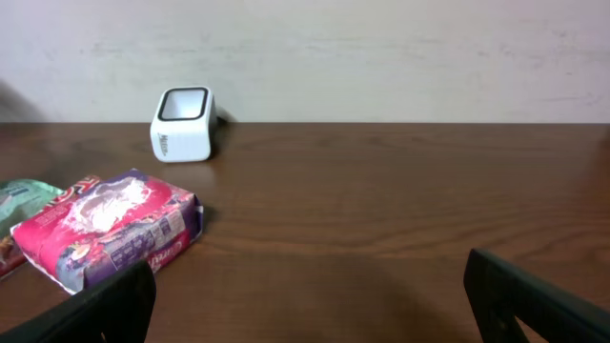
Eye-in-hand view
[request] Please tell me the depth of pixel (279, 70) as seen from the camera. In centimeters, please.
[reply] around 56.1 centimeters
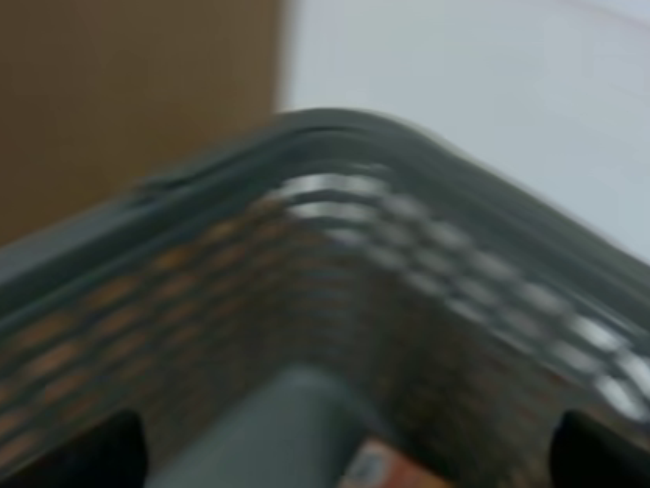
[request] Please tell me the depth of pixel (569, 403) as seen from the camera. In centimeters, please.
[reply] around 31.1 centimeters
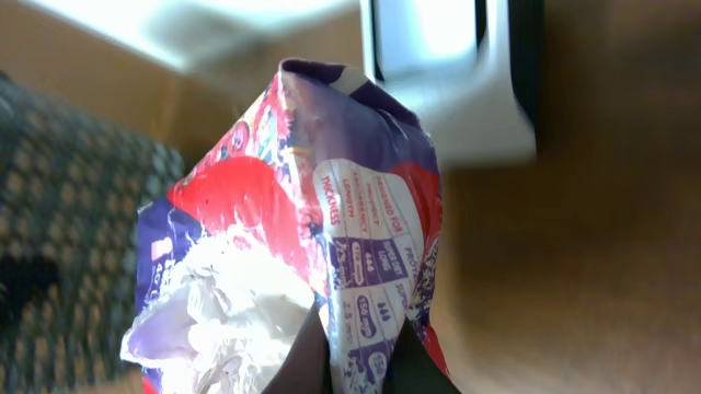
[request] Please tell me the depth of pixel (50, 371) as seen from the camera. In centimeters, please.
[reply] around 42.4 centimeters
